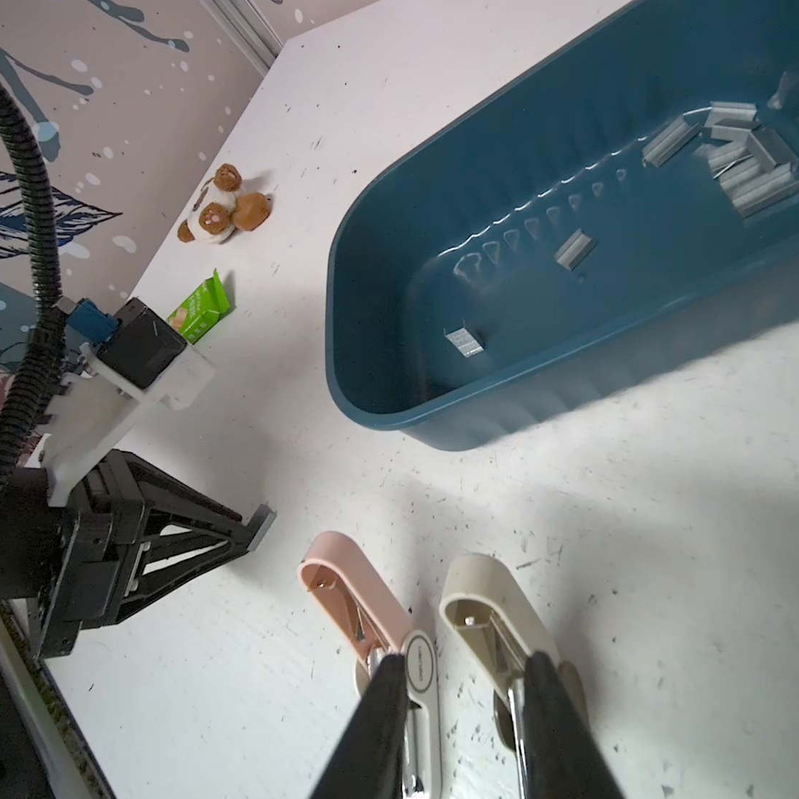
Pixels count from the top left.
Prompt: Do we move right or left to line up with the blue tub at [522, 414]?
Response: Right

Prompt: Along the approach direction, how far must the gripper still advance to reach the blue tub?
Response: Roughly 5.1 inches

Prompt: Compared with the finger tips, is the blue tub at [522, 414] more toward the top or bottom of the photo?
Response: Top

